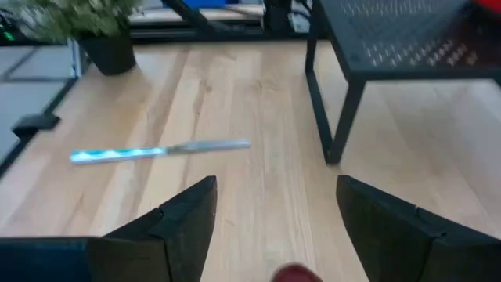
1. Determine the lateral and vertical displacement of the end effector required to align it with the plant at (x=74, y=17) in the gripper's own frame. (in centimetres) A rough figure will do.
It's 24 cm to the left and 9 cm up in the gripper's frame.
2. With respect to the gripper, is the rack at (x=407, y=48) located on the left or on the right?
Going by the photo, right.
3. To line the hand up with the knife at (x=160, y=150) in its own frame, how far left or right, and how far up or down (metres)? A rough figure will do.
To center the knife at (x=160, y=150) on the tool axis, the gripper moves 0.13 m to the left and 0.07 m down.
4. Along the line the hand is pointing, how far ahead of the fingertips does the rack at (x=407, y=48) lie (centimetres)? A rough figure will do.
Around 15 cm forward.
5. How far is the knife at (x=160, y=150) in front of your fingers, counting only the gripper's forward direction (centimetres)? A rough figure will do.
It's 21 cm.
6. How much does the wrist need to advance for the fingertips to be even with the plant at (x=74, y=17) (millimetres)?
265 mm along the approach axis.
